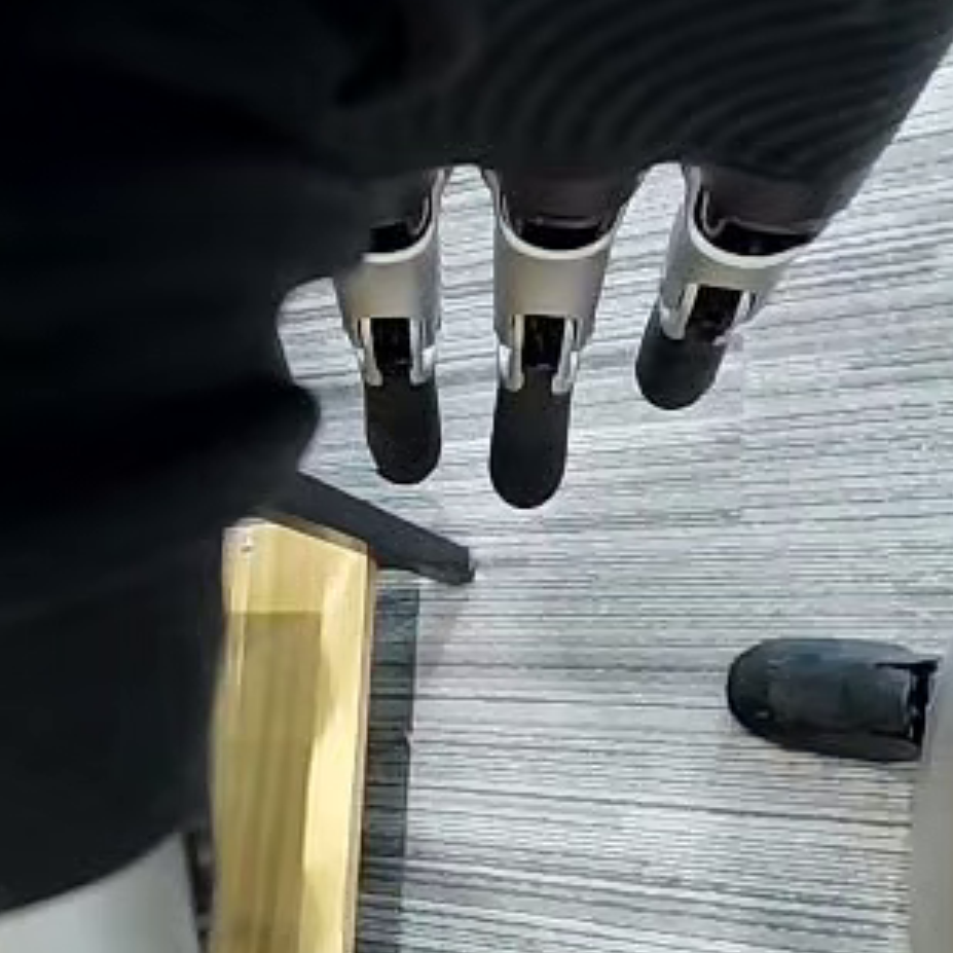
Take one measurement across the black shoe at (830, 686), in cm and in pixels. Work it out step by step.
Actual span ≈ 6.3 cm
Endpoints: (823, 752), (836, 639)
Apparent span = √((836 - 823)² + (752 - 639)²) = 114 px
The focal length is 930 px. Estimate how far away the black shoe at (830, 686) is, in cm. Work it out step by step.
Distance from the camera = focal length · actual span / apparent span = 930 · 6.3 / 114 = 51.4 cm
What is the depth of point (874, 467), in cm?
53.7
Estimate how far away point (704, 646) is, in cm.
55.9
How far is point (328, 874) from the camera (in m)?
0.532
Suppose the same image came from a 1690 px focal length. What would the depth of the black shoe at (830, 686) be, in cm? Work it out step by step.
Distance from the camera = focal length · actual span / apparent span = 1690 · 6.3 / 114 = 93.4 cm
